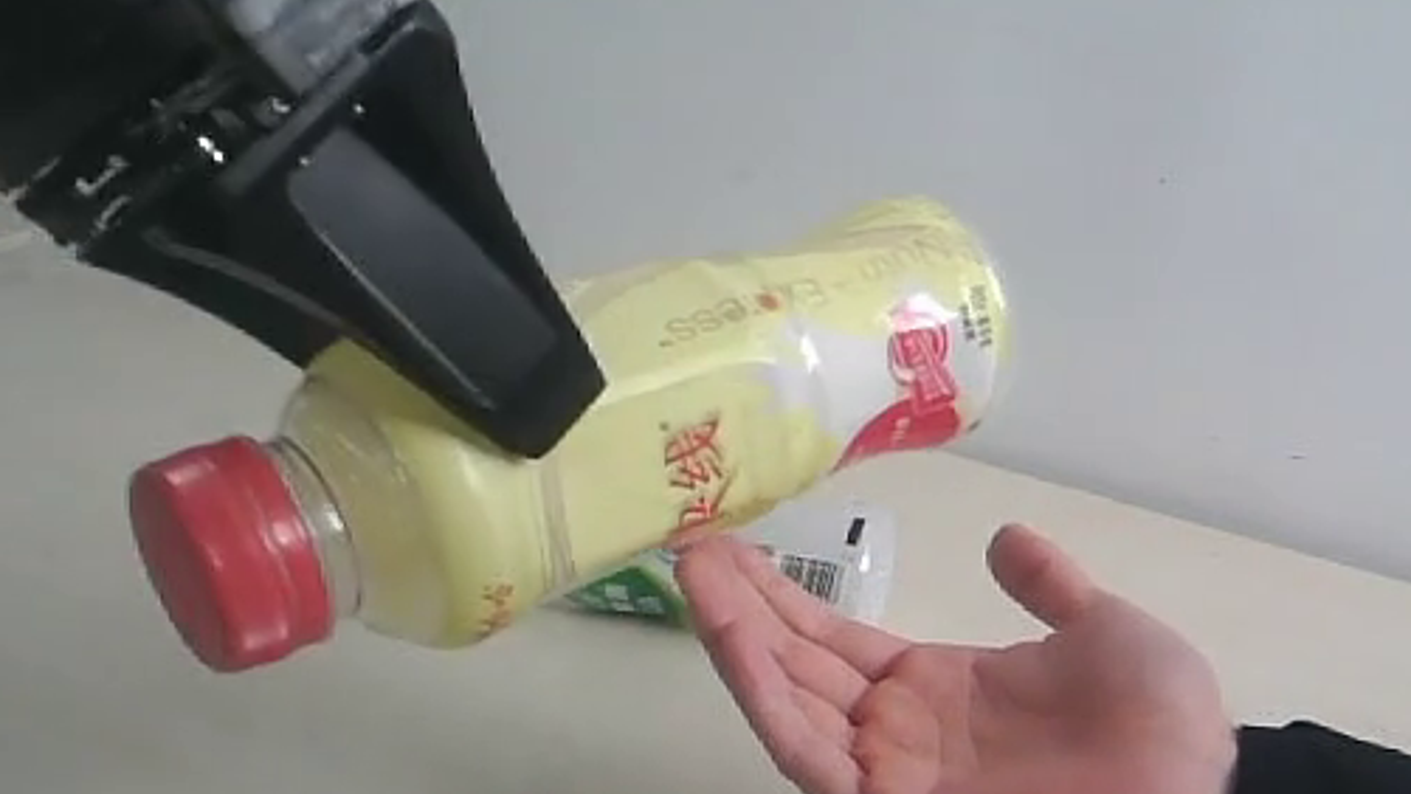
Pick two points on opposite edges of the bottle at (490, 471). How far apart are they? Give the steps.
True size ≈ 18.2 cm
Edge pixels: (145, 562), (1003, 337)
Size in pixels = √((1003 - 145)² + (562 - 337)²) = 887 px
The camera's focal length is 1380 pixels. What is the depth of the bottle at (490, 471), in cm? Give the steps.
Depth = focal length × true size / size in pixels = 1380 × 18.2 / 887 = 28.3 cm
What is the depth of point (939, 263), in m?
0.31
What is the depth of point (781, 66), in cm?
72.6
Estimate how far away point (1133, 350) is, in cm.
71.2
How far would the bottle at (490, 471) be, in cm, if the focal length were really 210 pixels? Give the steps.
Depth = focal length × true size / size in pixels = 210 × 18.2 / 887 = 4.3 cm
